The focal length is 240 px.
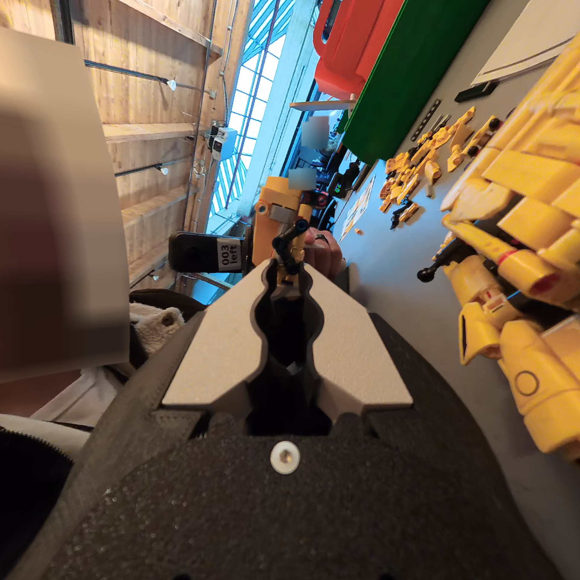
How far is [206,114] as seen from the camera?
4.58 metres

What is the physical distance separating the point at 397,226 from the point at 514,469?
26.1cm

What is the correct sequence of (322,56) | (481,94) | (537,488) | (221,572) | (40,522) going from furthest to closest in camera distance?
(322,56), (481,94), (40,522), (537,488), (221,572)

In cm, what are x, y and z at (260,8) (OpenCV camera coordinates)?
(-56.5, -546.0, 471.6)

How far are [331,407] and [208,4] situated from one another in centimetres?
580.8

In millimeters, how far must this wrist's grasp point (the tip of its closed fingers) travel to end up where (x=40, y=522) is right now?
257

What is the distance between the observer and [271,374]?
0.35m

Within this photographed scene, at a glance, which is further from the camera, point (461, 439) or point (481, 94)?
point (481, 94)

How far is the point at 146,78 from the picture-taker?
3265mm

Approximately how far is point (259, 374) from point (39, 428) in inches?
11.22

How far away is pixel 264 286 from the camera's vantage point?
10.9 centimetres

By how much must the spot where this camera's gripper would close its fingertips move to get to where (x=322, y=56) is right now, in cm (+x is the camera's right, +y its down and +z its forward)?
(10.7, -75.8, 65.2)

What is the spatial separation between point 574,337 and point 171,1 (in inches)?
197.85

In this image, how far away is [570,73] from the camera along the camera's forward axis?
64mm

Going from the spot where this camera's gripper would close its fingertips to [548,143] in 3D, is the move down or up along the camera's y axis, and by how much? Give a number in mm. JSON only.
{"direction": "up", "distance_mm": 21}

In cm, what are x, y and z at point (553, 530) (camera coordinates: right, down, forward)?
(8.4, 7.7, 7.8)

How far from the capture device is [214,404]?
0.06 metres

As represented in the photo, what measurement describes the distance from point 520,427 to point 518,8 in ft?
1.31

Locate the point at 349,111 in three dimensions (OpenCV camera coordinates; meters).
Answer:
(0.219, -0.658, 0.899)

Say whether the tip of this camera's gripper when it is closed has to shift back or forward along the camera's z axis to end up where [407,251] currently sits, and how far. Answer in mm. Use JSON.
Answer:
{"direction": "forward", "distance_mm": 97}

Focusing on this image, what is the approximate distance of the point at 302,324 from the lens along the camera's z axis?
0.40 m

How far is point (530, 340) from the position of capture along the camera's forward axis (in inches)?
2.47

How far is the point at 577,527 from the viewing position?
0.241 feet

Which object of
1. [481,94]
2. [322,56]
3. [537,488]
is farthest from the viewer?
[322,56]

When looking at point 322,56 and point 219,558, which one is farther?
point 322,56

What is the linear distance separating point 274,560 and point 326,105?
3.431ft

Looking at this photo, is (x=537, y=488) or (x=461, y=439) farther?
(x=537, y=488)
